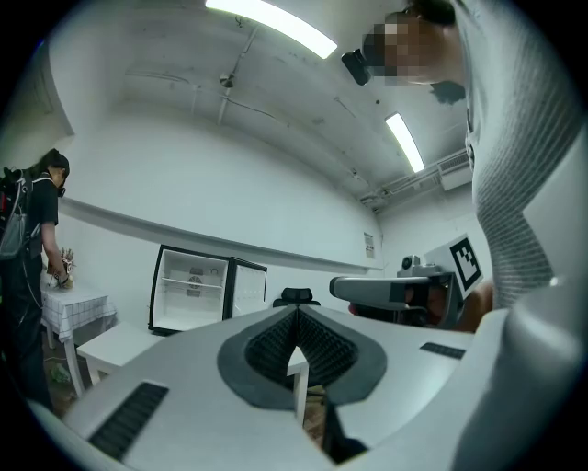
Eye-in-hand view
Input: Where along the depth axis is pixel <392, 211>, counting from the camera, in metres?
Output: Depth: 3.169m.
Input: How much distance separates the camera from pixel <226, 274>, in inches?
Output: It's 29.3in away.
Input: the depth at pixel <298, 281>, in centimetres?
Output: I'd estimate 174.7cm.
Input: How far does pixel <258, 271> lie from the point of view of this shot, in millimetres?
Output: Its depth is about 995mm.
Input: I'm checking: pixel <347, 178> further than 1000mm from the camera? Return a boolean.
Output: true
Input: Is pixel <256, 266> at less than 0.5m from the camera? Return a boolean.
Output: false
